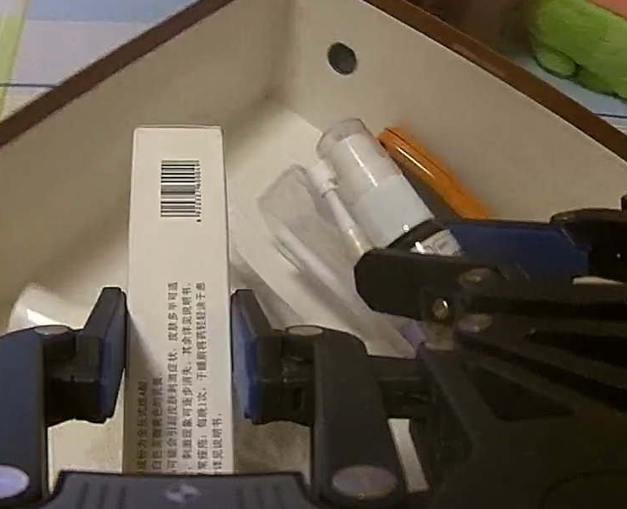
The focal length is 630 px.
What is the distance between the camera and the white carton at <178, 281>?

~148 millimetres.

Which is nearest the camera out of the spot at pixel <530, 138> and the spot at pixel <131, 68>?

The spot at pixel <131, 68>.

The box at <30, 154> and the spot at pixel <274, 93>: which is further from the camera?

The spot at pixel <274, 93>.

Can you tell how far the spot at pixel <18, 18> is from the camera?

~412 millimetres.

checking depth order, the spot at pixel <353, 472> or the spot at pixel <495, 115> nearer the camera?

The spot at pixel <353, 472>.

